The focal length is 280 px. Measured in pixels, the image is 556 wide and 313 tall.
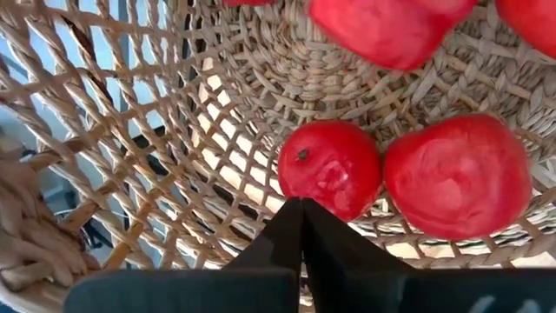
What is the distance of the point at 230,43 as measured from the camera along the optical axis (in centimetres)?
24.7

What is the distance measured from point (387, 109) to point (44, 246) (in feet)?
0.70

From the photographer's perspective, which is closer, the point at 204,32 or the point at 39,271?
the point at 39,271

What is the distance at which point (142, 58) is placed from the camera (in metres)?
0.19

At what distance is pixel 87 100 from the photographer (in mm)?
132

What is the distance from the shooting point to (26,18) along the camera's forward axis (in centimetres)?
10.8

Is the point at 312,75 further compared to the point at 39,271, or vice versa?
the point at 312,75

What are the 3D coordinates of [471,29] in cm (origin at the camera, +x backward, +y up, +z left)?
(-17.6, 8.2, -12.1)

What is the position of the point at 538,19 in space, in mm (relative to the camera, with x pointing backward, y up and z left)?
(-121, 60, -112)

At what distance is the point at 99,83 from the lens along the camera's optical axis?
5.90 inches

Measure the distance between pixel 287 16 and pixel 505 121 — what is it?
17.2 cm

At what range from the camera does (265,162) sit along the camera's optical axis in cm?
27.1

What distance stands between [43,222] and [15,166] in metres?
0.02

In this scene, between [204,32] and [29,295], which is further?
[204,32]

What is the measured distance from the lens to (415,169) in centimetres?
16.4

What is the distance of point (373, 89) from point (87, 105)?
7.25 inches

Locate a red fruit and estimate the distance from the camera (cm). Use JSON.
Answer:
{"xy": [330, 168], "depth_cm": 18.9}

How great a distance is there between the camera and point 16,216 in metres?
0.07
